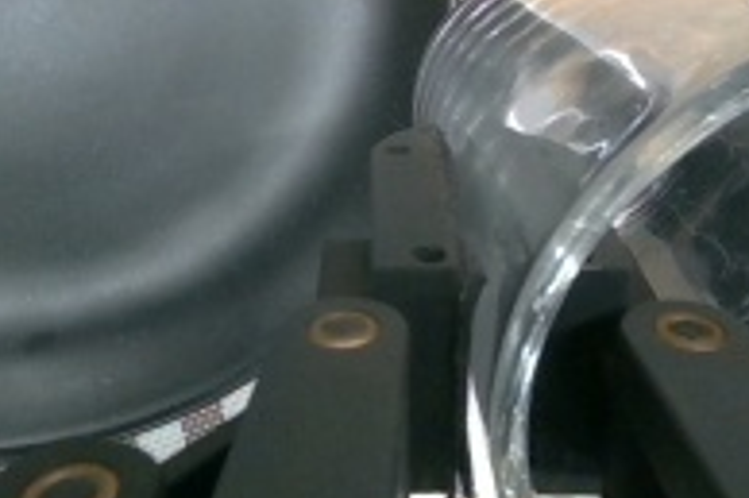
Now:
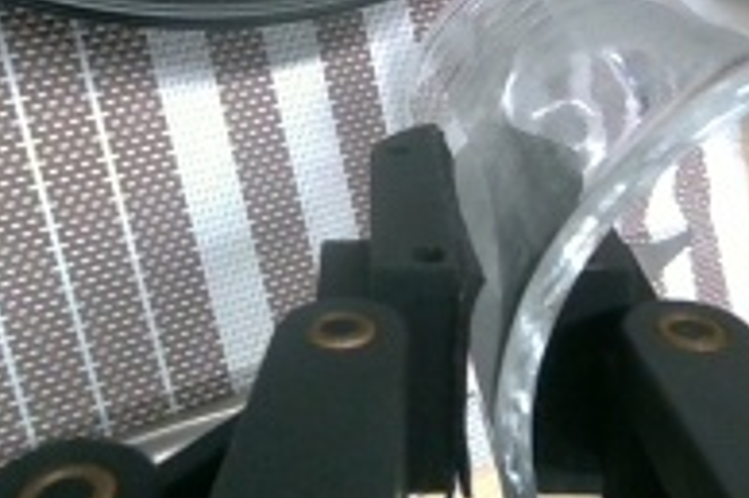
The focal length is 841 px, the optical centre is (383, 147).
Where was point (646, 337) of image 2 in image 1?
on the gripper
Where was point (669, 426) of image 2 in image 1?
on the gripper
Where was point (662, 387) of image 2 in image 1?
on the gripper
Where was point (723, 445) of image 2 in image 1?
on the gripper
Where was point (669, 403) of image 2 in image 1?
on the gripper
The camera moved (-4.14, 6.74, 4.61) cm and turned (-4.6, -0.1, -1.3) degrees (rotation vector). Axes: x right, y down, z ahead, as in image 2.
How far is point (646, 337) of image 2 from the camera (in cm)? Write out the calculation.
In image 1: it moves with the camera, so can't triangulate
Depth ≈ 7.3 cm
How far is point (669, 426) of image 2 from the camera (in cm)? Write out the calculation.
In image 1: it moves with the camera, so can't triangulate
Depth ≈ 6.4 cm
